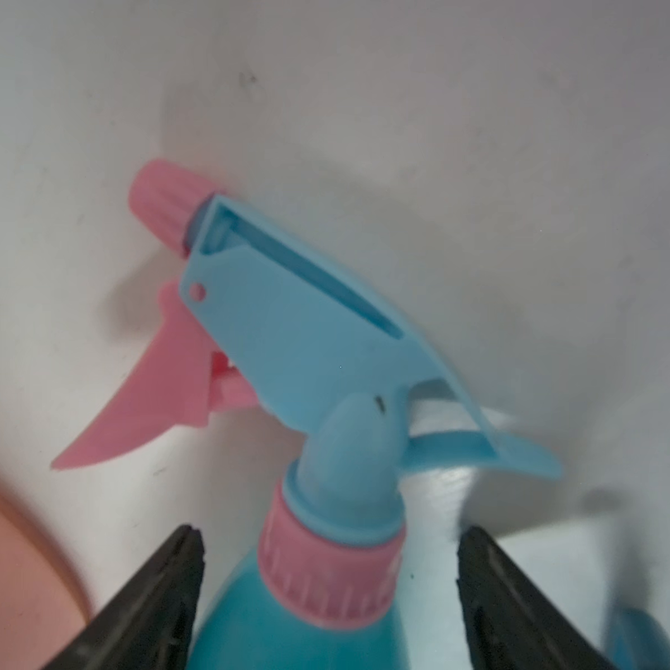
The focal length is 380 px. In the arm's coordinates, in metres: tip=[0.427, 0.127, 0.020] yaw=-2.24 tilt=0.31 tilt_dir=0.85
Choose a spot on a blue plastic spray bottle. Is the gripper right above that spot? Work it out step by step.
Blue plastic spray bottle: pixel (294, 348)
Spot straight below the gripper: (339, 502)
Error right in the picture ≈ -0.007 m
Error up in the picture ≈ 0.052 m
Picture right, in the arm's axes = (cos(yaw), sin(yaw)) = (cos(-2.24), sin(-2.24)) = (-0.620, -0.784)
Picture up, in the arm's axes = (-sin(yaw), cos(yaw)) = (0.784, -0.620)
Move = error right · picture right + error up · picture up = -0.007 · (-0.620, -0.784) + 0.052 · (0.784, -0.620) = (0.045, -0.027) m
Target = tip + move = (0.427, 0.127) + (0.045, -0.027) = (0.472, 0.100) m
Length of the move = √(0.045² + (-0.027)²) = 0.052 m
Lined up (within 0.02 m)? 0.052 ≥ 0.02, so no
